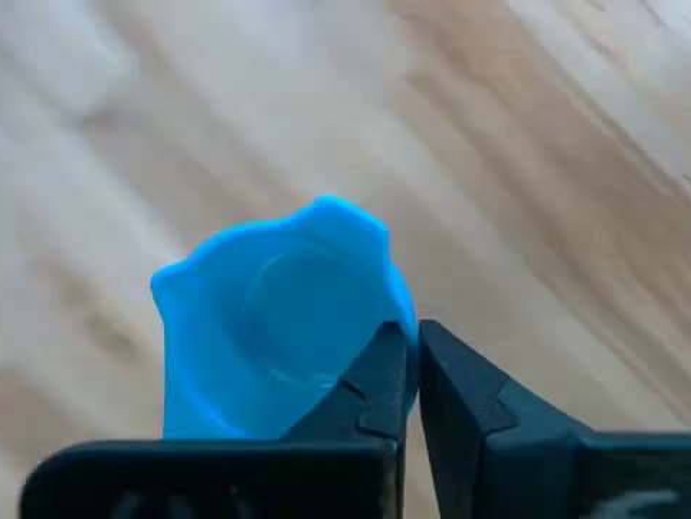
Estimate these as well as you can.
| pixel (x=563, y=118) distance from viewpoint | 18.2 cm |
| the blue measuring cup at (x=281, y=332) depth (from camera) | 12.5 cm |
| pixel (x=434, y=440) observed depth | 8.4 cm |
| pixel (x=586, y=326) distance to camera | 18.9 cm |
